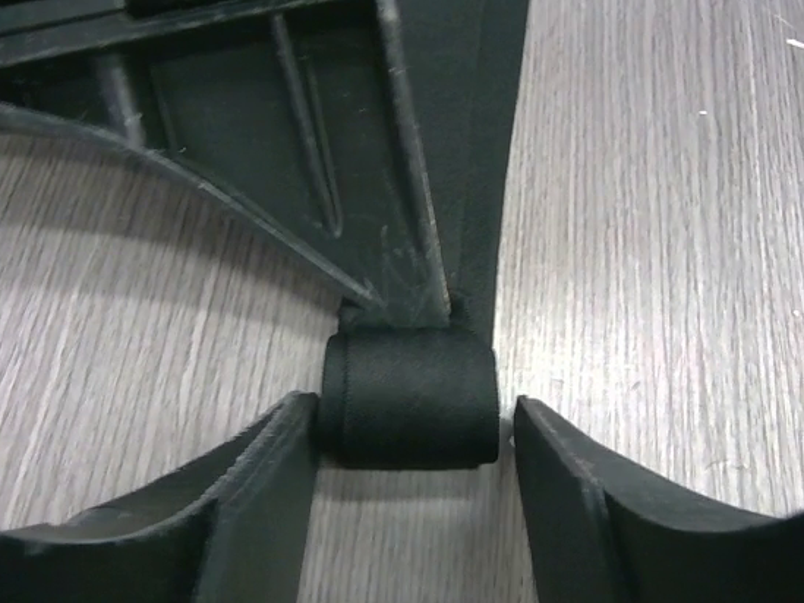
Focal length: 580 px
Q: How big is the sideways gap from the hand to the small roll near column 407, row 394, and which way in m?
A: left 0.002 m
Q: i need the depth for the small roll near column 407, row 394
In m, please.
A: 0.134 m
